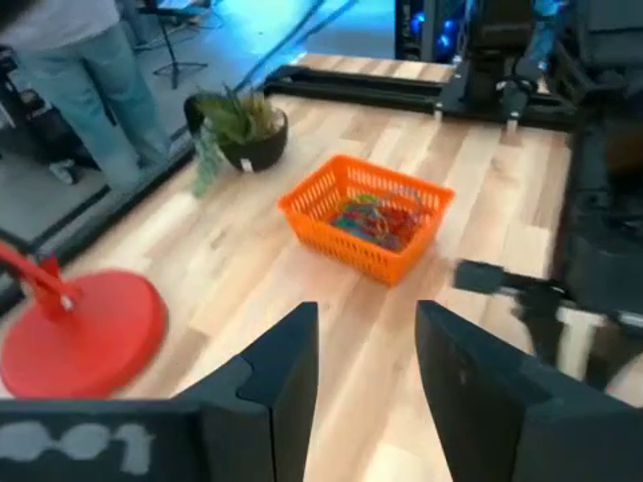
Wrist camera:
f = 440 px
I'd like the distance from the camera to the spot at (x=81, y=214).
A: 80 in
B: 37 in
A
Which one's further back, the spot at (x=300, y=93) or the spot at (x=97, y=169)?
A: the spot at (x=300, y=93)
B: the spot at (x=97, y=169)
B
The spot at (x=394, y=135) nearer to the lens than the spot at (x=4, y=72)?
A: No
B: Yes
B
